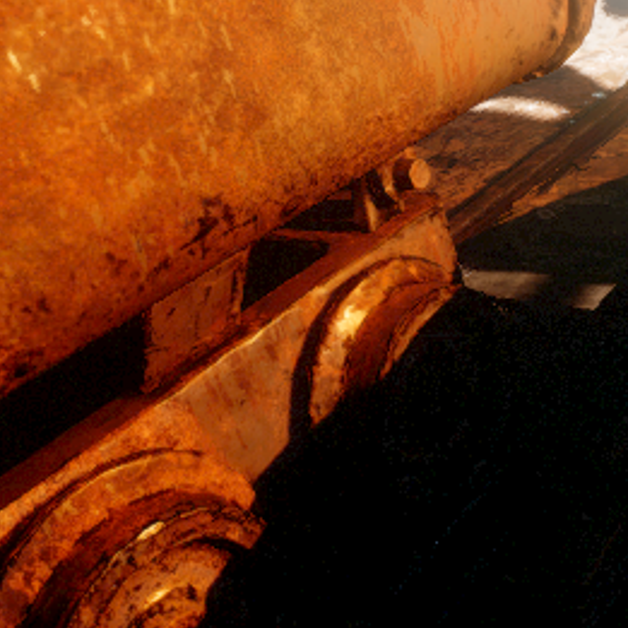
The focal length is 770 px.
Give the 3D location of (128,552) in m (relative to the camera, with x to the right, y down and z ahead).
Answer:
(-0.21, 0.26, 0.92)

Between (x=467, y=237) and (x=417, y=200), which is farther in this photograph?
(x=467, y=237)

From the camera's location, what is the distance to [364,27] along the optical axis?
0.92m

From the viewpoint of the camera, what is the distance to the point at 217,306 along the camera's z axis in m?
1.11

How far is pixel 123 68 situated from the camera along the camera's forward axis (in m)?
0.72

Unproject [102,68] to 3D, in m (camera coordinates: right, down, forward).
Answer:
(-0.20, -0.23, 0.70)

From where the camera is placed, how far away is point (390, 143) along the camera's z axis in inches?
40.5

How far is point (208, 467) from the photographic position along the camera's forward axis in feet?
3.59

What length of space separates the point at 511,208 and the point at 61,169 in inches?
83.4

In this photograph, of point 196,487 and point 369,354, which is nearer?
point 196,487

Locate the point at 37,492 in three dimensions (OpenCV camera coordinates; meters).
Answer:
(-0.34, 0.21, 1.00)

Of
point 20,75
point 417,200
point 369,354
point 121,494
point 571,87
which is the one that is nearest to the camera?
point 20,75

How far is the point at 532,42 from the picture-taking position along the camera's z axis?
1.20 metres

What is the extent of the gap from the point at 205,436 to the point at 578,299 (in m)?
1.19

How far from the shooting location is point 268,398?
48.2 inches

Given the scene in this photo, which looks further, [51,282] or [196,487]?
[196,487]

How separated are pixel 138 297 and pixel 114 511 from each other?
316mm

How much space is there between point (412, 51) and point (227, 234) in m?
0.37

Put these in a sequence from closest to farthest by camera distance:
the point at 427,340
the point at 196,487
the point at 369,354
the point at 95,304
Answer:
the point at 95,304 → the point at 196,487 → the point at 369,354 → the point at 427,340

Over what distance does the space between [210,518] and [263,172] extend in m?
0.43

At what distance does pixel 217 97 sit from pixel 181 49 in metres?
0.06

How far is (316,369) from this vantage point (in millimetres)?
1217

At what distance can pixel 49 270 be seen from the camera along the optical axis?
2.31 ft
